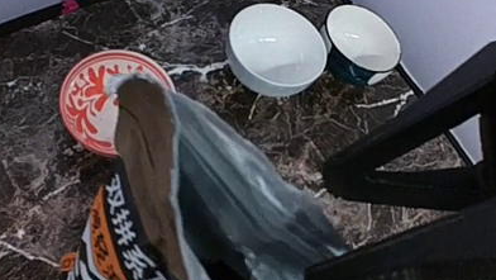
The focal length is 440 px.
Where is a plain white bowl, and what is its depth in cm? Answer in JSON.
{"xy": [275, 48], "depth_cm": 52.2}
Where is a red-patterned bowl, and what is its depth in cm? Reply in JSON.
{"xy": [89, 109], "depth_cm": 40.4}
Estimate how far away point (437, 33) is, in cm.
65.3
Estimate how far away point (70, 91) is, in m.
0.373
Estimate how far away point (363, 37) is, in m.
0.574
